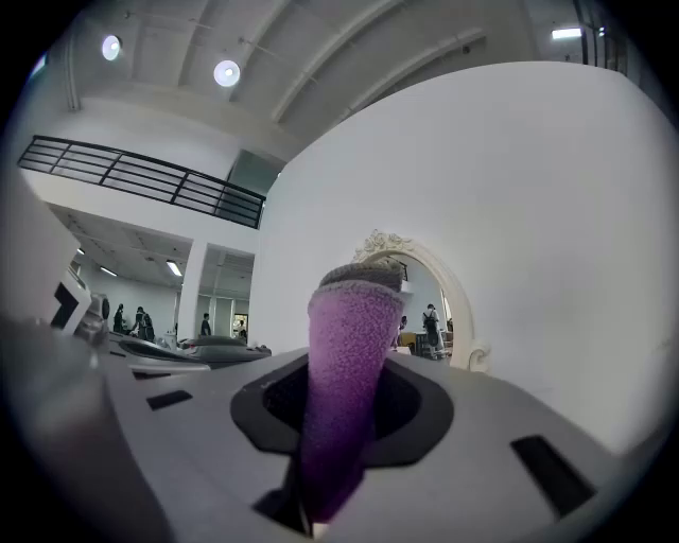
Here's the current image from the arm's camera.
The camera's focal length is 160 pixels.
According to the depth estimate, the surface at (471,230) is 14.3 inches from the camera.
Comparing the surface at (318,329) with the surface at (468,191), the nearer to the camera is the surface at (318,329).
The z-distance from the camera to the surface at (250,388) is 2.0 inches.
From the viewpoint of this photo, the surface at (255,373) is 2.4 inches away.
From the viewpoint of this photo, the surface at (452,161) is 16.4 inches away.
